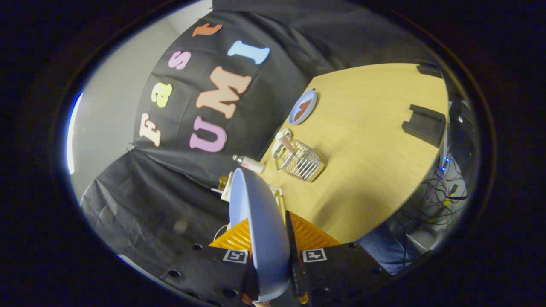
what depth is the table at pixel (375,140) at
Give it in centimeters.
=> Close to 23.3 cm.
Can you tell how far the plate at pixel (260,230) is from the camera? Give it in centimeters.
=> It's roughly 7.4 cm from the lens.
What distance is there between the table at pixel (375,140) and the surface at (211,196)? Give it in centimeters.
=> The distance is about 123.5 cm.
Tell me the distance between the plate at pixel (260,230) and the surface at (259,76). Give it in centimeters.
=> Straight line: 101.1 cm.
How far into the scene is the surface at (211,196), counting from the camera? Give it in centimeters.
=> 109.5 cm, roughly.
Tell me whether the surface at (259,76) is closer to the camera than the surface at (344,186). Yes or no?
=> No.
